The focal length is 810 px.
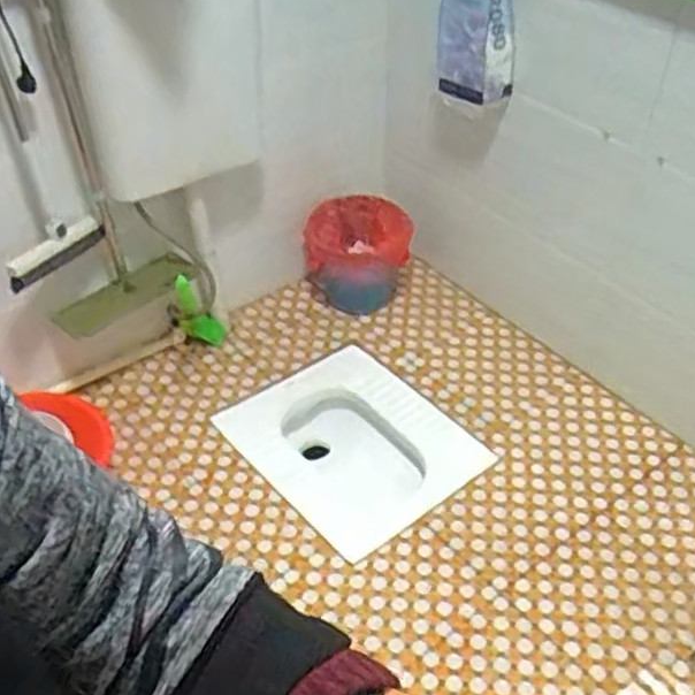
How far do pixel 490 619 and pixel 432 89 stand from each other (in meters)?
1.125

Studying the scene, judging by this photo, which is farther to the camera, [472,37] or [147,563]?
[472,37]

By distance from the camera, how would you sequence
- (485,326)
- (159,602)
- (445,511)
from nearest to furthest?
(159,602)
(445,511)
(485,326)

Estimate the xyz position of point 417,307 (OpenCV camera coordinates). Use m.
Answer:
(0.184, -0.099, 2.128)

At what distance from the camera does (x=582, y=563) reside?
1.537 metres

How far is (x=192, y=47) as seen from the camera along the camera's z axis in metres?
1.601

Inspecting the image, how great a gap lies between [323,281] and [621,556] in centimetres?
105.4

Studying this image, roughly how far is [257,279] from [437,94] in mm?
630

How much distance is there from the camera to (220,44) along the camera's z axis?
5.351 ft

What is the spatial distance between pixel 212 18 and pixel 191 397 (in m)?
0.785

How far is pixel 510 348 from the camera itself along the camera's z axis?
6.565ft

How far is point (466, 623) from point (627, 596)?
12.45 inches

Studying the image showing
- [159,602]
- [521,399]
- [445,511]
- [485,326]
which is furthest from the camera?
[485,326]

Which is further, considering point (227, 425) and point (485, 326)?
point (485, 326)

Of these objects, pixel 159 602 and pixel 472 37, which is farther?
pixel 472 37

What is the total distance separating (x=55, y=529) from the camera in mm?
323

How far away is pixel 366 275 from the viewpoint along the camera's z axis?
2.087 meters

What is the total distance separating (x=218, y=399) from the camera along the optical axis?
1.904 metres

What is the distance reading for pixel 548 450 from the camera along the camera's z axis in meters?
1.741

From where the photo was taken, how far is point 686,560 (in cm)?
152.5

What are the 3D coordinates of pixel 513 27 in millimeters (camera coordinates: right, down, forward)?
(333, -630, 1663)

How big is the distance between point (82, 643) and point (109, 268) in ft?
5.045

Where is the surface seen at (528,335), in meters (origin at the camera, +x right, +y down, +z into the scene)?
(0.456, -0.026, 2.022)
